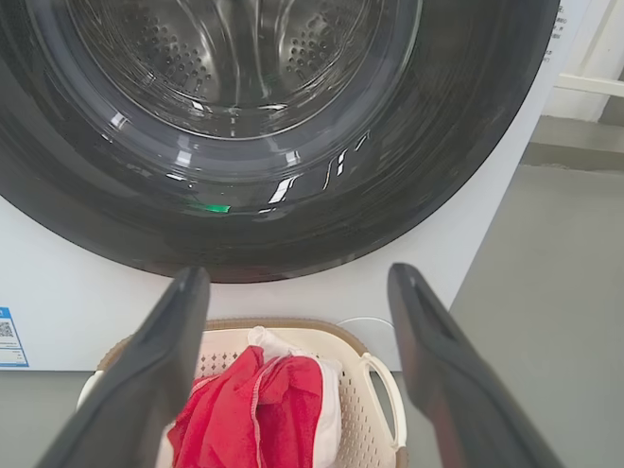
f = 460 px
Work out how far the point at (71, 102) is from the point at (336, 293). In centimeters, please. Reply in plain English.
About 35.0cm.
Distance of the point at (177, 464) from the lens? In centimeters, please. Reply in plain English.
Depth: 50.0cm.
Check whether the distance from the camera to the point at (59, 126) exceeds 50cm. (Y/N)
N
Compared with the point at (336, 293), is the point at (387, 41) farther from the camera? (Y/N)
N
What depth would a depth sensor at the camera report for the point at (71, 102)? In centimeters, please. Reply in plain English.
Roughly 39.5cm.
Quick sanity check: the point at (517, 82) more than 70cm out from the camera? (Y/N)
N
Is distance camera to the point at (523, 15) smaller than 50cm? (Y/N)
Y
